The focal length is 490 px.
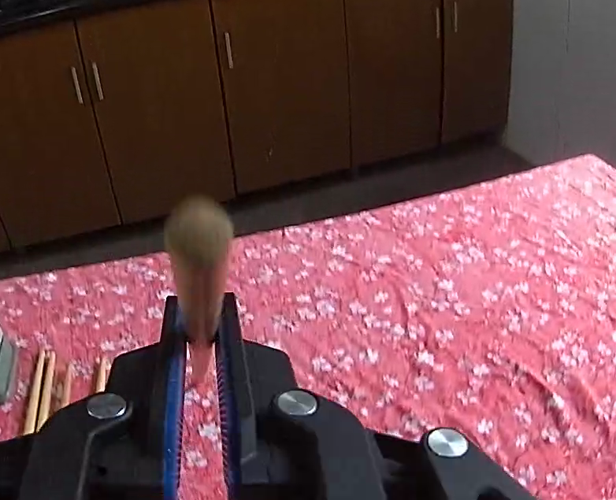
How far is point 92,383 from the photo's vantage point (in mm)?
287

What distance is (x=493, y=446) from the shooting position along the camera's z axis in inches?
9.85

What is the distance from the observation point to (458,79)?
164.3cm

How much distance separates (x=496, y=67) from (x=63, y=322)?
1.80 m

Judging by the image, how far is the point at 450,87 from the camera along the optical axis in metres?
1.65

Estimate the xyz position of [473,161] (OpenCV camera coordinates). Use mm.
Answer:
(662, -322, 1816)

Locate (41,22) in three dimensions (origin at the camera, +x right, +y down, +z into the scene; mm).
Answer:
(-674, -588, 1019)

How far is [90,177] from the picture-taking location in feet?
4.34

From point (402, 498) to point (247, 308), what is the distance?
0.953 feet

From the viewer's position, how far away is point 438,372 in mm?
300

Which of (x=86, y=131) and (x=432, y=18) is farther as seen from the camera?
(x=432, y=18)

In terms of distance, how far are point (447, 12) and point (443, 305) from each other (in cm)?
144.5

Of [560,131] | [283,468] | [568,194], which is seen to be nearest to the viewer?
[283,468]

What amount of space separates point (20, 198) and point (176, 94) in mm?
575

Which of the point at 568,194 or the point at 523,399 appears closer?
the point at 523,399

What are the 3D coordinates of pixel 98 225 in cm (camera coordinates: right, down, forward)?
(-65.4, -6.9, 142.4)

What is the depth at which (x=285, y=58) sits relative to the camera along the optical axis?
135.6 centimetres

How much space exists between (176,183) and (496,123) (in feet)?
4.23

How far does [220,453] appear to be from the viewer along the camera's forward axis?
0.829 feet

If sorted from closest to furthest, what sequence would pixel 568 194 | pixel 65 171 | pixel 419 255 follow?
pixel 419 255
pixel 568 194
pixel 65 171

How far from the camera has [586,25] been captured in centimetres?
131.3

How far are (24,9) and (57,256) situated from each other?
2.568 feet

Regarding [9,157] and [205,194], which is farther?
[205,194]
